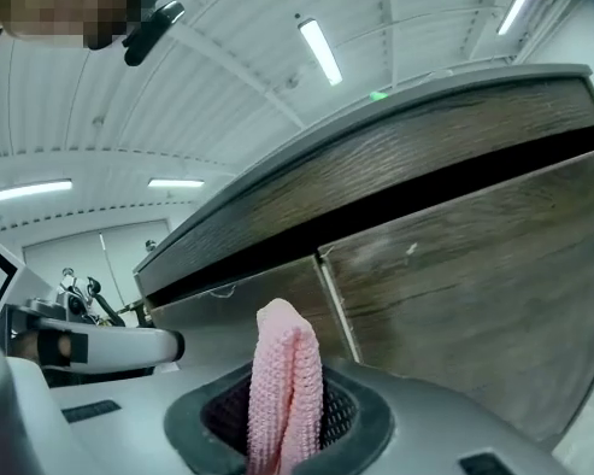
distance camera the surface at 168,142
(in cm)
Approx. 241.0 centimetres.
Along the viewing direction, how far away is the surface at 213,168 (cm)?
Approx. 366.6 centimetres.
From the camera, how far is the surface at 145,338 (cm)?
Approx. 8.8 centimetres.
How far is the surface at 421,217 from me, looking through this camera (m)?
Approx. 0.123 metres.
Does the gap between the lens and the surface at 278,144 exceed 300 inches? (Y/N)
N.
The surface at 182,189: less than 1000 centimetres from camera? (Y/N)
Y.
